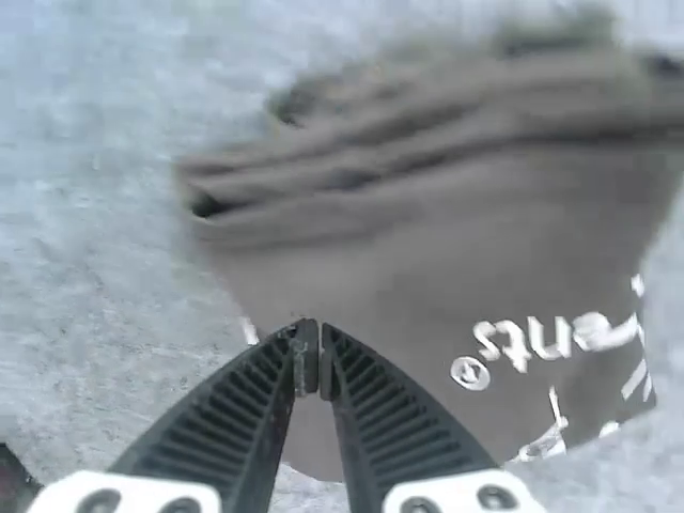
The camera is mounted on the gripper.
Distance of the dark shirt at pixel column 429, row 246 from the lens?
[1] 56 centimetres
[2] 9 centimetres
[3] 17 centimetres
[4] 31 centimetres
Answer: 3
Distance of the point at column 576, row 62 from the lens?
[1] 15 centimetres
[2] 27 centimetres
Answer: 1
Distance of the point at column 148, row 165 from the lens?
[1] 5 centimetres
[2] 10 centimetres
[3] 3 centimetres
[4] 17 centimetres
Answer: 4
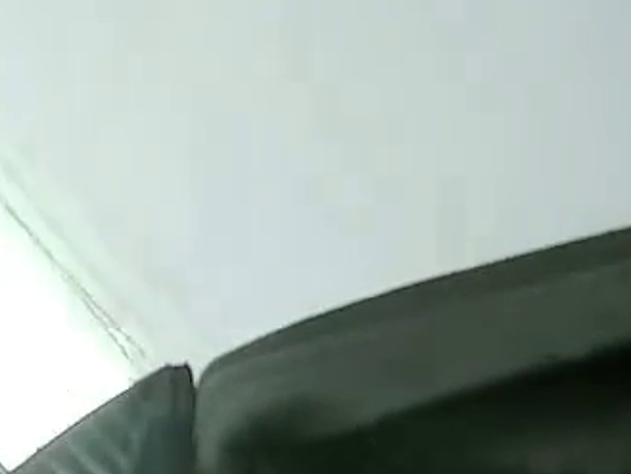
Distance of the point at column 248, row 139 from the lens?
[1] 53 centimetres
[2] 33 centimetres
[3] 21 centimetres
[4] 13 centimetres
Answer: 1
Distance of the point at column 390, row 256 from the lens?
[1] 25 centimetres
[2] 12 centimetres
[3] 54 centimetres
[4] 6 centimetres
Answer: 3
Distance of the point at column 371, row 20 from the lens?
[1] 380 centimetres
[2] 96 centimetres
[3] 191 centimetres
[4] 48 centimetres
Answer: 4
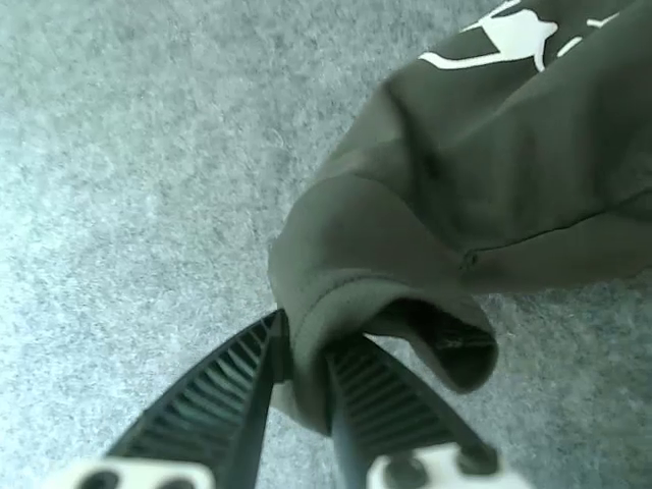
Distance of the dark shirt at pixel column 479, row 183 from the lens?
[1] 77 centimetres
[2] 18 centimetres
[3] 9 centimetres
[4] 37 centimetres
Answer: 2
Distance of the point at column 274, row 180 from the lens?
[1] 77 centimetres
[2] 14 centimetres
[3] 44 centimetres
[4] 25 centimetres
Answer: 4
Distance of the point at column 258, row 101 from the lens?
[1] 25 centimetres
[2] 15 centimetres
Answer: 1
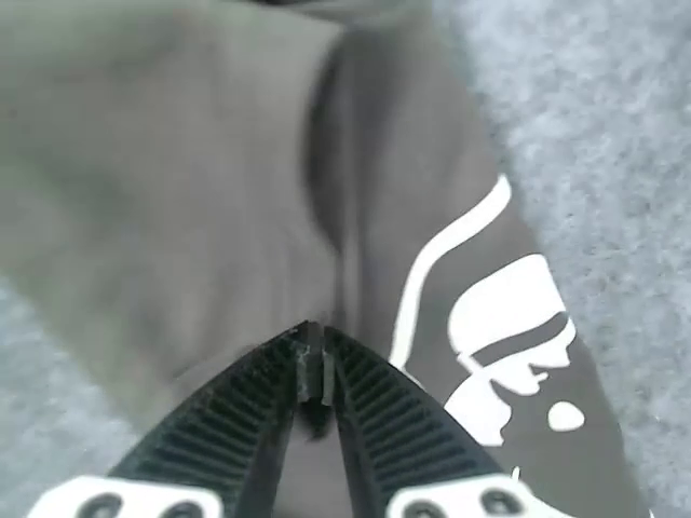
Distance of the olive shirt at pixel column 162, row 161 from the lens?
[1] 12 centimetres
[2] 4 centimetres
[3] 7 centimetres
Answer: 1
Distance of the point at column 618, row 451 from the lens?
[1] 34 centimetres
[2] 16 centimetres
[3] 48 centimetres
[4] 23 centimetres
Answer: 2
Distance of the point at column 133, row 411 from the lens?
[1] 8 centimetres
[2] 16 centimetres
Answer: 2
